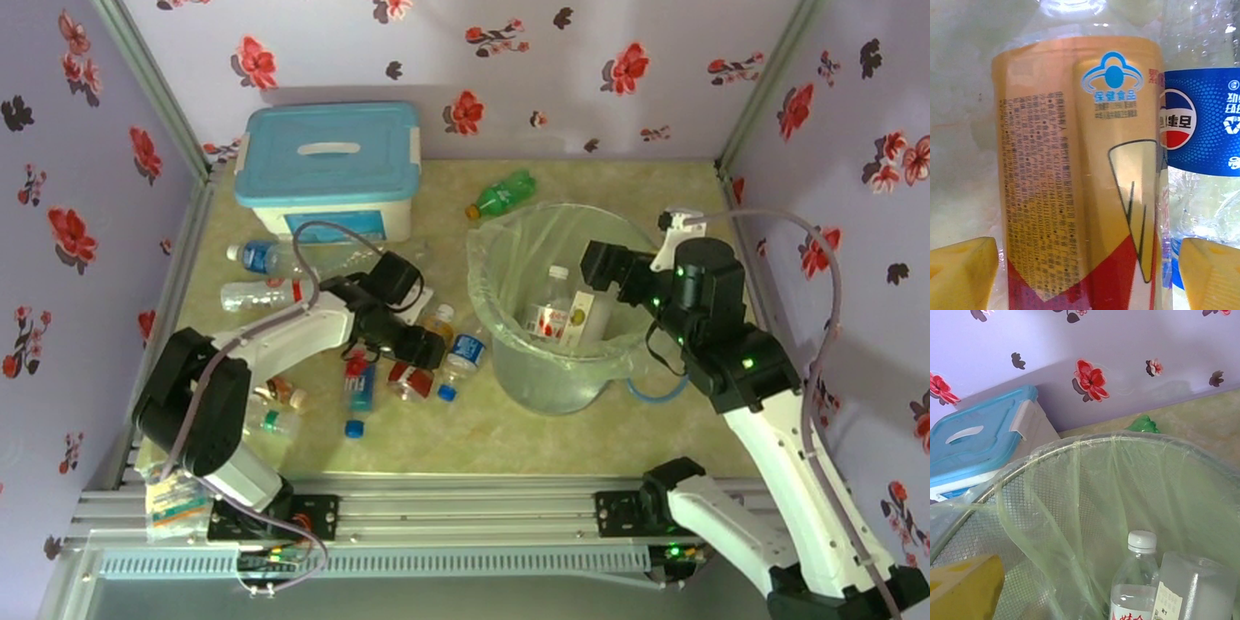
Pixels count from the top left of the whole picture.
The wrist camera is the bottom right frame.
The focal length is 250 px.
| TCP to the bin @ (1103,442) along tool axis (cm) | 12 |
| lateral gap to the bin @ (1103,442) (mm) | 13 to the left |
